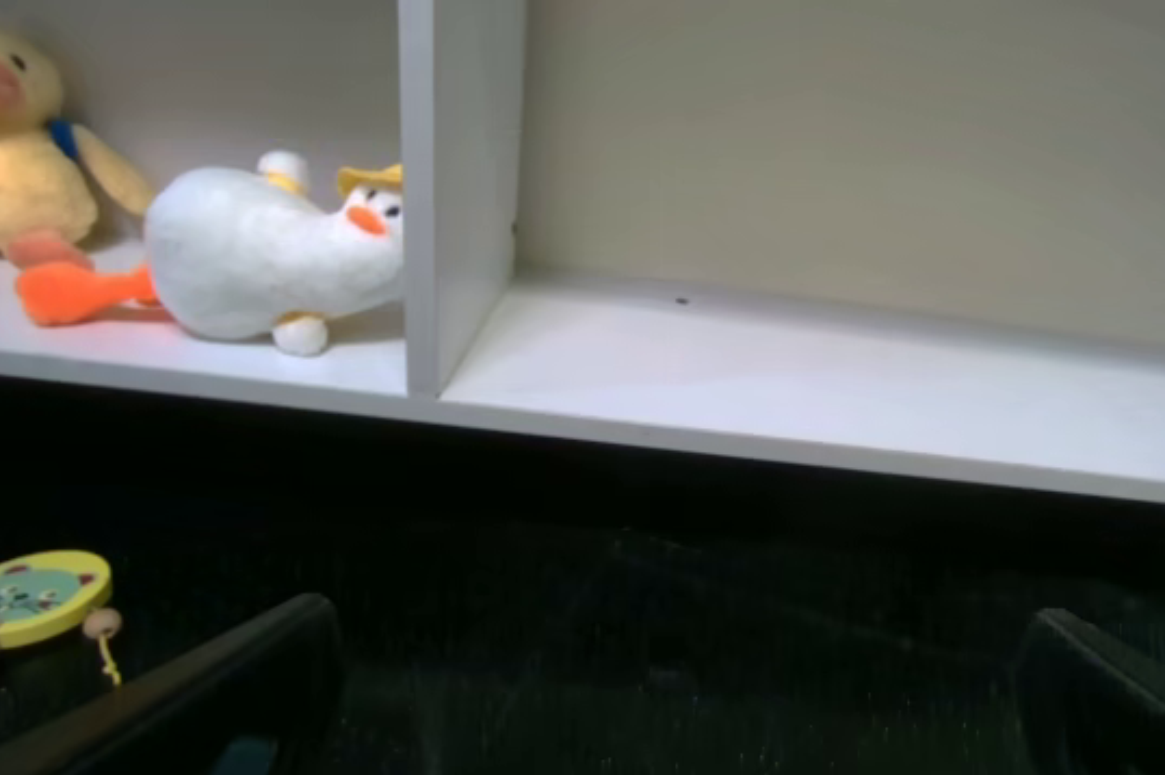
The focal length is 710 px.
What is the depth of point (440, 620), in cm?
30.9
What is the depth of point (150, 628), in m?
0.286
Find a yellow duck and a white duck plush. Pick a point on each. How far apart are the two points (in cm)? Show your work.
Yellow duck: at (46, 148), depth ≈ 36.4 cm
White duck plush: at (263, 267), depth ≈ 29.5 cm
Difference in the image plane ≈ 17.0 cm
Depth difference = 36.4 - 29.5 = 6.9 cm
Total distance = √(difference in the image plane² + depth difference²) = √(17.0² + 6.9²) = 18.3 cm
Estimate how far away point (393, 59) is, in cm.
39.8
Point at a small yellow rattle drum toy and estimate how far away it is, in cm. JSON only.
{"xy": [50, 585], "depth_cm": 28.5}
